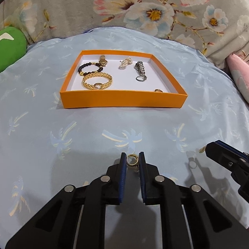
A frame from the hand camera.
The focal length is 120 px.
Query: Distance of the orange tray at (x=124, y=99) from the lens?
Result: Around 17.5 cm.
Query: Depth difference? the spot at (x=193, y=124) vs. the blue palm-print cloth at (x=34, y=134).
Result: Around 5.2 cm.
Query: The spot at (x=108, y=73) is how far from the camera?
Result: Around 25.3 cm.
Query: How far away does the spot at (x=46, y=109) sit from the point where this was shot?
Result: Around 16.4 cm.
